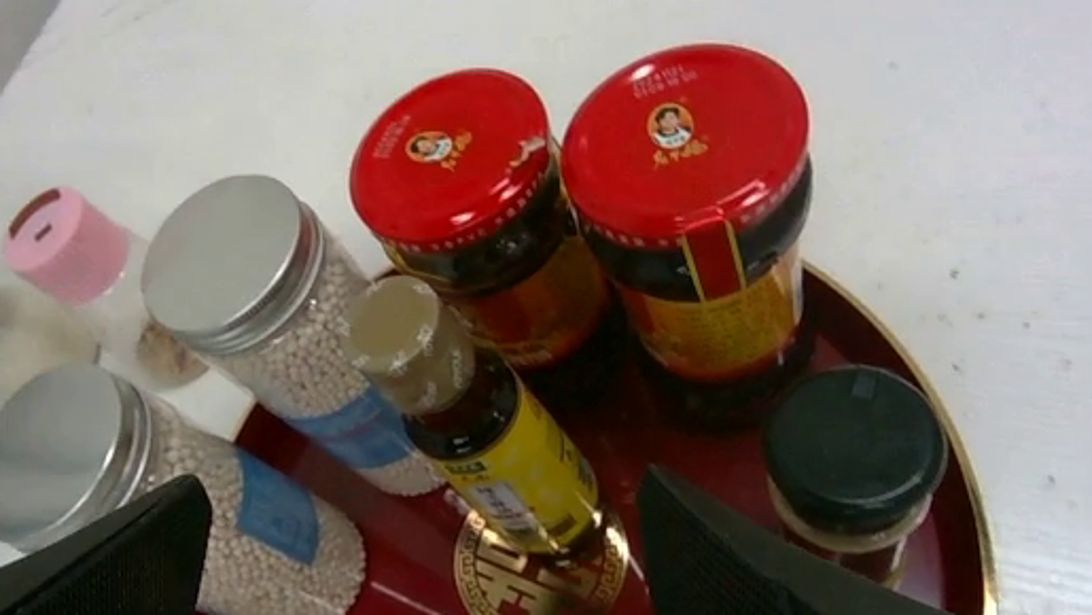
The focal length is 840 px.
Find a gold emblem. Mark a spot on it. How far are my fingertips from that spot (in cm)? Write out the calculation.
Where the fingertips would meet: pixel (421, 489), depth ≈ 14.9 cm
Gold emblem: pixel (533, 601), depth ≈ 32.2 cm
Forward = object depth - fingertip depth = 32.2 - 14.9 = 17.3 cm
Right of the fingertips ≈ 3.7 cm
Down from the fingertips ≈ 6.6 cm
Straight-line distance = √(forward² + right² + down²) = √(17.3² + 3.7² + 6.6²) = 18.9 cm
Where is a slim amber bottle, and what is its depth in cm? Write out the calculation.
Location: (495, 442)
Edge pixels: (432, 461), (518, 382)
Apparent span = √((518 - 432)² + (461 - 382)²) = 117 px
True span ≈ 3.4 cm
Depth = focal length × true span / apparent span = 840 × 3.4 / 117 = 24.4 cm
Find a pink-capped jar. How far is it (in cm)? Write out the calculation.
Location: (66, 244)
Edge pixels: (25, 205), (203, 375)
Apparent span = √((203 - 25)² + (375 - 205)²) = 246 px
True span ≈ 11.8 cm
Depth = focal length × true span / apparent span = 840 × 11.8 / 246 = 40.3 cm
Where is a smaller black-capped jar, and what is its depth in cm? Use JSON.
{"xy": [857, 452], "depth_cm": 19.9}
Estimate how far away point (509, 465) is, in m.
0.255
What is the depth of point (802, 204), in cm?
22.4
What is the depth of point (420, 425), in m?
0.239
